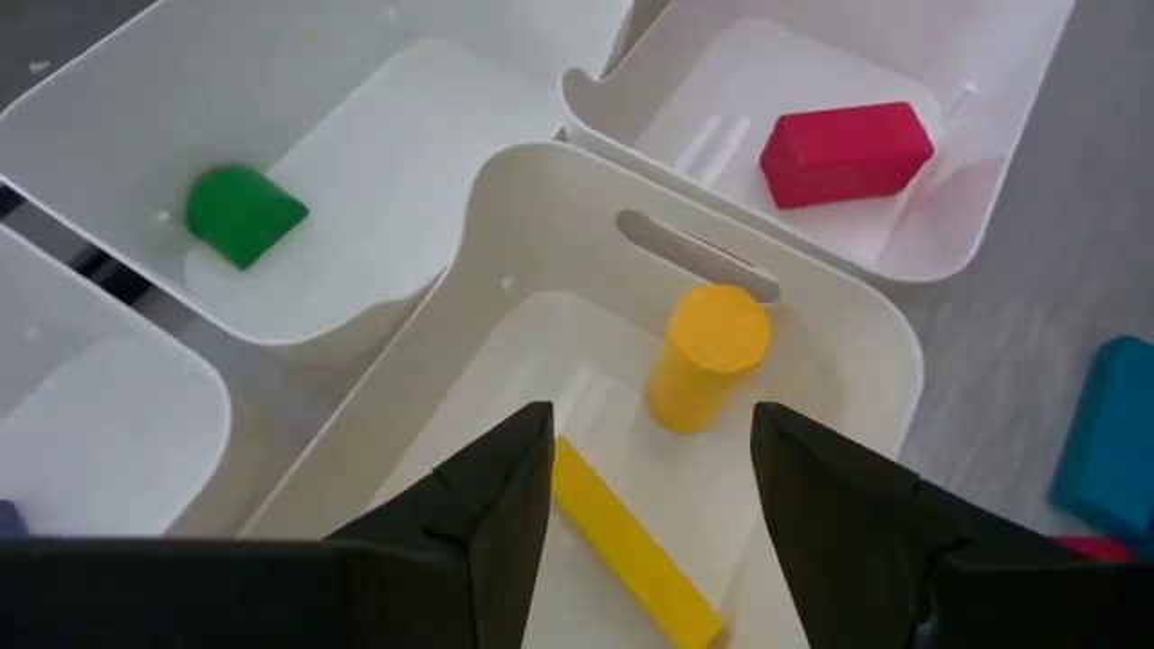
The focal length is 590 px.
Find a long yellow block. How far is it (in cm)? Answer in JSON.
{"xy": [621, 539], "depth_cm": 18.5}
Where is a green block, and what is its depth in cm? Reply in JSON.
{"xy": [244, 213], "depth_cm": 24.1}
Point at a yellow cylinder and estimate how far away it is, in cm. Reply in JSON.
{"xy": [709, 354], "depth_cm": 17.0}
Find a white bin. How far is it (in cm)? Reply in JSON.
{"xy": [595, 172], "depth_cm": 17.9}
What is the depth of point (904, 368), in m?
0.153
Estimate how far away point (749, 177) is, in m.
0.273
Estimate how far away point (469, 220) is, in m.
0.184
